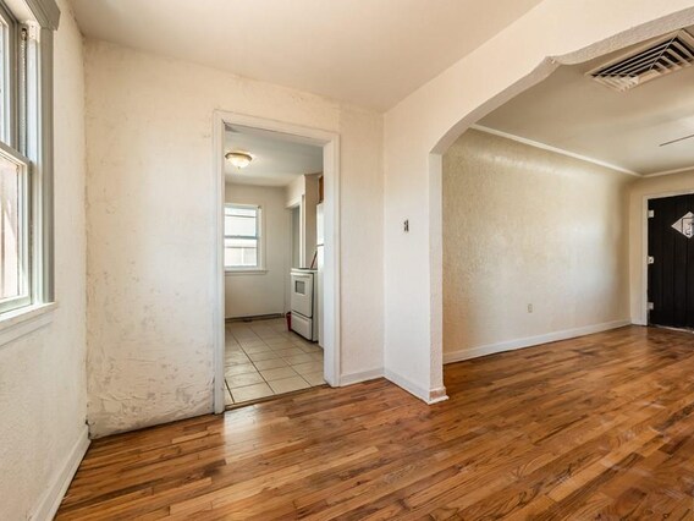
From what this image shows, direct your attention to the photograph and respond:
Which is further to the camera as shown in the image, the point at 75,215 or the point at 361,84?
the point at 361,84

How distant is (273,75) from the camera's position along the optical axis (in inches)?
92.0

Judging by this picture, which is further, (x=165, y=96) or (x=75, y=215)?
(x=165, y=96)

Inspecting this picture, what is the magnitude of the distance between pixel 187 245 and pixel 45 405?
44.0 inches

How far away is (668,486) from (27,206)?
3.23 metres

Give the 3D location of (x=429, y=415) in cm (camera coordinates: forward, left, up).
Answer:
(223, -60, -112)

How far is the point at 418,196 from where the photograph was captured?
2.54 meters

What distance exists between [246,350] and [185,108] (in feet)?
8.90

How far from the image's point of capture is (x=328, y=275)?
9.13 feet

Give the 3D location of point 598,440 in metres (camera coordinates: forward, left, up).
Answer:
(1.89, -1.55, -1.11)

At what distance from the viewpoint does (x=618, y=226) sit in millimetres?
5038

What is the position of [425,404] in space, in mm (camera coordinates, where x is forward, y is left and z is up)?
(2404, -614, -1117)

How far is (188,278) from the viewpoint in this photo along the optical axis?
7.17 feet

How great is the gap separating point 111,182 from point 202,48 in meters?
1.05

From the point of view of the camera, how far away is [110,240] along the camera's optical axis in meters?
1.99

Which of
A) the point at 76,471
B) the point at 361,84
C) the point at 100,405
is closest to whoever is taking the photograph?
the point at 76,471

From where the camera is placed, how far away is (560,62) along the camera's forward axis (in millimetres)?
1649

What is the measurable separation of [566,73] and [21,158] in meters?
3.24

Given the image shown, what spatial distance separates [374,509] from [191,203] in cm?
211

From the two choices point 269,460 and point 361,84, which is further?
point 361,84

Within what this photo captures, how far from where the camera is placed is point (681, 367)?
3.13 m

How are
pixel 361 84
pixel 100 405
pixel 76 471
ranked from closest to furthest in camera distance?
1. pixel 76 471
2. pixel 100 405
3. pixel 361 84

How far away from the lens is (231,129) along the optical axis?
239 centimetres
